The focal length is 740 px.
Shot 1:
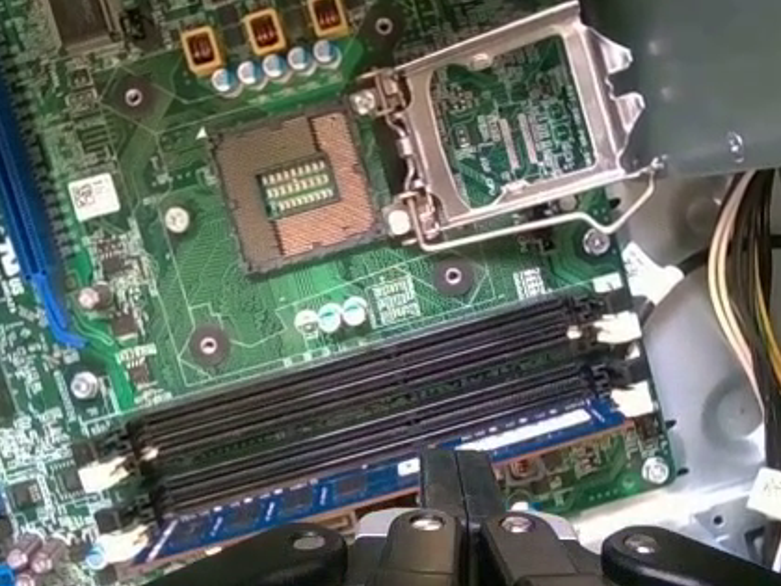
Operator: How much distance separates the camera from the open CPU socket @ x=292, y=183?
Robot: around 21.3 centimetres
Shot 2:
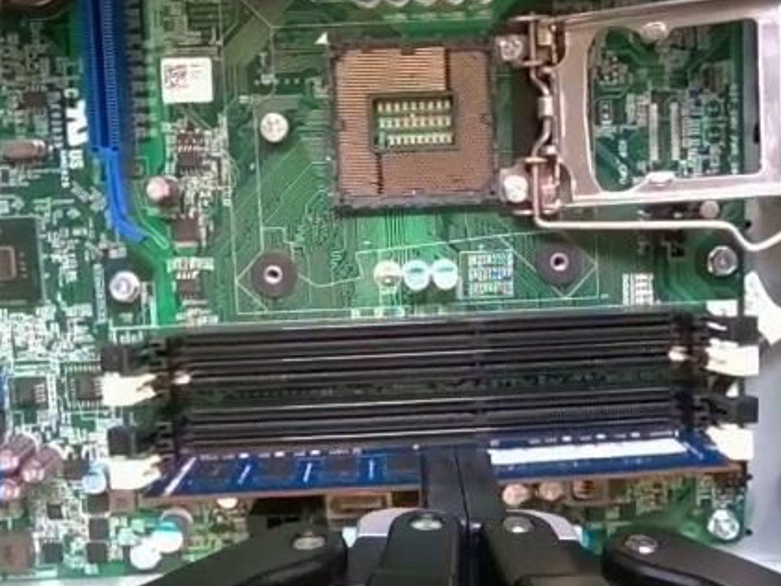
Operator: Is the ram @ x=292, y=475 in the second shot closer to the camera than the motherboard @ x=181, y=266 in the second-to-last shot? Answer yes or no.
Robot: yes
